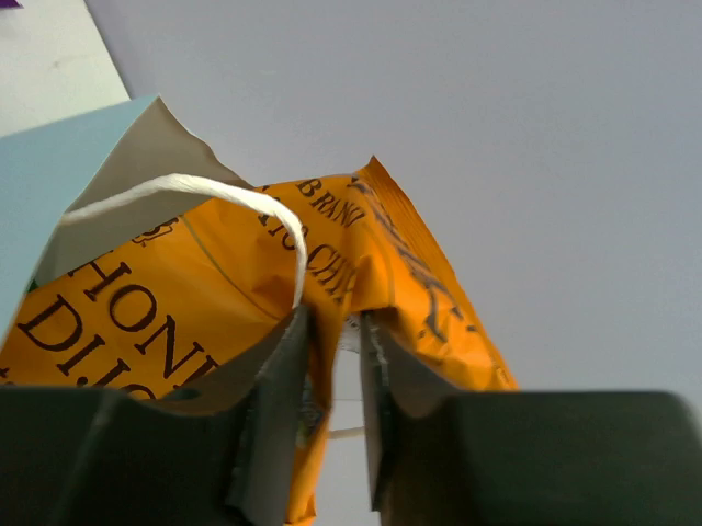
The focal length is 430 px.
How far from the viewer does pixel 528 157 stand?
0.400m

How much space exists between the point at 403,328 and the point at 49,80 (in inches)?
17.30

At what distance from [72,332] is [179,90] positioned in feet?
1.309

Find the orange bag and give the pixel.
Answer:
[197, 307]

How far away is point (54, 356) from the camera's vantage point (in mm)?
140

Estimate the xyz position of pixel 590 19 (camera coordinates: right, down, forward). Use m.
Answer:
(0.190, -0.199, 0.337)

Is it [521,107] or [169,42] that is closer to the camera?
[521,107]

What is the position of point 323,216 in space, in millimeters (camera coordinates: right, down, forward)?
(-10, -19, 153)

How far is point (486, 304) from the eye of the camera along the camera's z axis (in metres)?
0.494

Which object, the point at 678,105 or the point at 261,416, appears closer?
the point at 261,416

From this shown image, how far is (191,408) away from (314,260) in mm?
86

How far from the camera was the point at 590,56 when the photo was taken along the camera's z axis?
1.143 feet

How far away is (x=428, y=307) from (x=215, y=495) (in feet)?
0.273

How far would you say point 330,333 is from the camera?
132 millimetres

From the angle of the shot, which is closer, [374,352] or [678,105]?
[374,352]

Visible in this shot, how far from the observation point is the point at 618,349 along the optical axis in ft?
1.564

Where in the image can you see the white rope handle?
(202, 185)

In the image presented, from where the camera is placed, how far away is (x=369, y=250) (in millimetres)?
131

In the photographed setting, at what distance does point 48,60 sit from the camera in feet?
1.284
